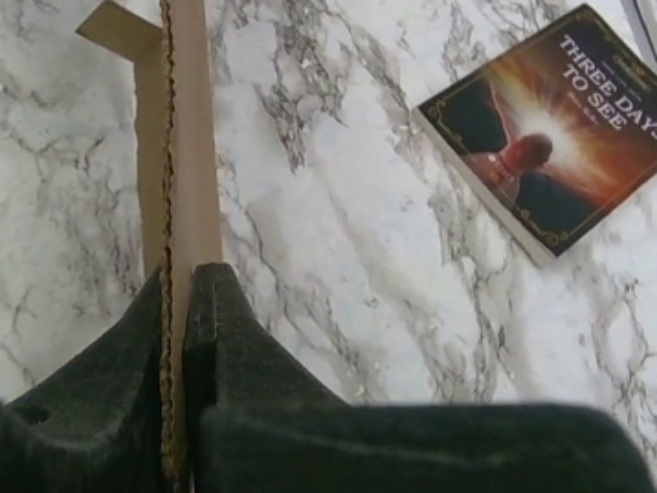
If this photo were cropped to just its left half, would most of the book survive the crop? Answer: no
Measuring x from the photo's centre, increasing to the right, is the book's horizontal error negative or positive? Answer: positive
